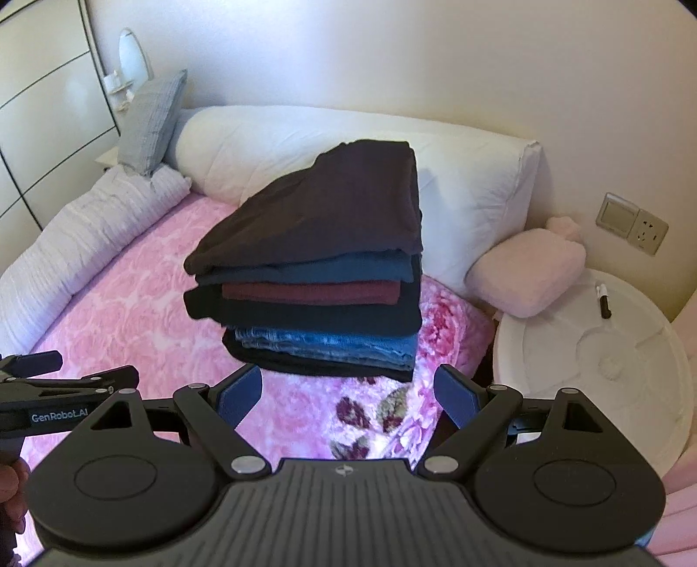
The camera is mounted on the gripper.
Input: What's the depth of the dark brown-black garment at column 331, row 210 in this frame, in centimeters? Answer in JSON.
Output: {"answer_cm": 42.3}
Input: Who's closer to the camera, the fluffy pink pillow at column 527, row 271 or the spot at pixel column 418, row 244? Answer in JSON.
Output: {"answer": "spot at pixel column 418, row 244"}
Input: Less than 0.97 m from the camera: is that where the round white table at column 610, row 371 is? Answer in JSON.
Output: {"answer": true}
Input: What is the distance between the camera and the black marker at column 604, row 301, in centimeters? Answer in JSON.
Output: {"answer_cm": 53.7}
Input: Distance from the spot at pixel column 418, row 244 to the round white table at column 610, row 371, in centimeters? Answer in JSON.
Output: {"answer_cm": 47.0}
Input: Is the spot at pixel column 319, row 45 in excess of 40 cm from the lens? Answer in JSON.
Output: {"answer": true}
